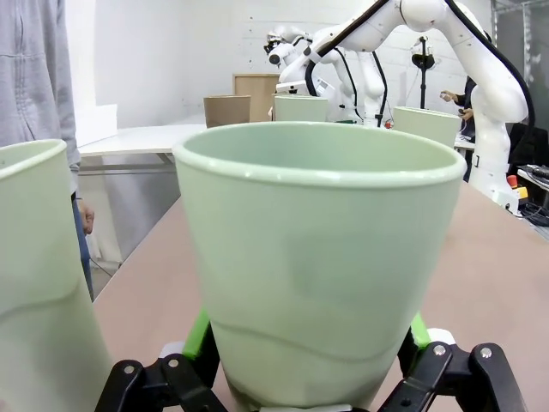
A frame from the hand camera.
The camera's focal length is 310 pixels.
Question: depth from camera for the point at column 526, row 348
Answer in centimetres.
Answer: 19.0 centimetres

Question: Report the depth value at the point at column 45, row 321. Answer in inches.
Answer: 3.7 inches

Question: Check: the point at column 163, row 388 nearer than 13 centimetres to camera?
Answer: Yes

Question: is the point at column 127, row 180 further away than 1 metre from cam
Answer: Yes

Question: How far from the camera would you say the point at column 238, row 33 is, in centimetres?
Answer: 299.7 centimetres

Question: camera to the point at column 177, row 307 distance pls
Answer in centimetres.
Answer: 25.3 centimetres

